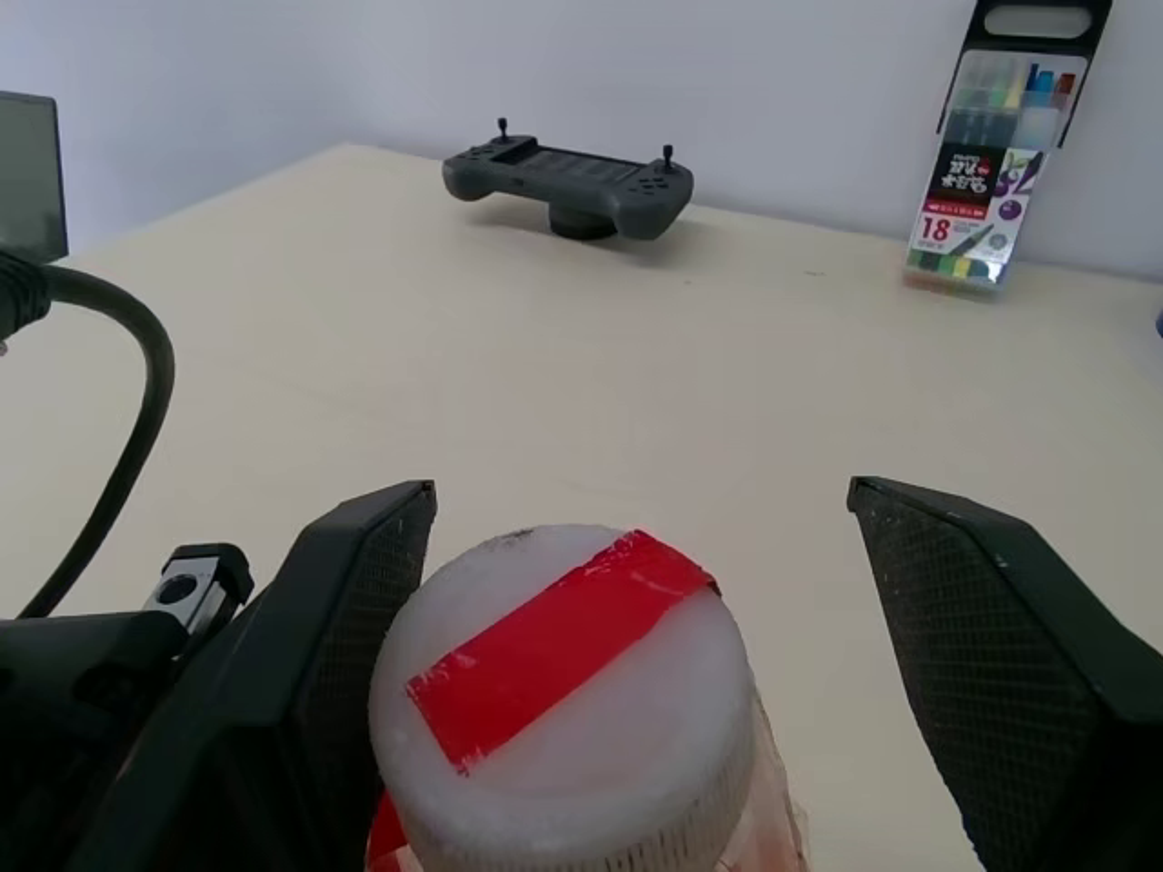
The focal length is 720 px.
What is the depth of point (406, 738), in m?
0.065
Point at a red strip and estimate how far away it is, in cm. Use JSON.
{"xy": [562, 680], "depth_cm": 7.0}
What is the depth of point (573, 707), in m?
0.069
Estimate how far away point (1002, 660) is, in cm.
6.8
